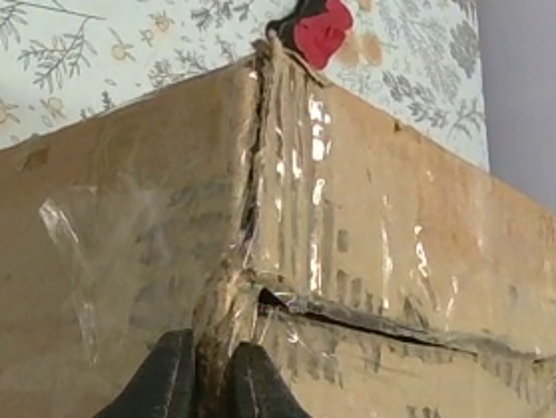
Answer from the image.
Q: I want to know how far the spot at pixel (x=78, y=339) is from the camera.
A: approximately 16.1 centimetres
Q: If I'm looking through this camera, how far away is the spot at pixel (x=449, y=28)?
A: approximately 75.5 centimetres
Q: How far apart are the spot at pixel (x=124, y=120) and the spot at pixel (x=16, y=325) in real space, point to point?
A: approximately 5.4 centimetres
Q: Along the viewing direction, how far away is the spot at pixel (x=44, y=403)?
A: approximately 16.2 centimetres
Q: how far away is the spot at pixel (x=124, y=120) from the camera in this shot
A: approximately 17.1 centimetres
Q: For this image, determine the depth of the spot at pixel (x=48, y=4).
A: approximately 39.0 centimetres
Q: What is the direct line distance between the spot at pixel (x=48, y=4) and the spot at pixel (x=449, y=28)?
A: approximately 46.0 centimetres
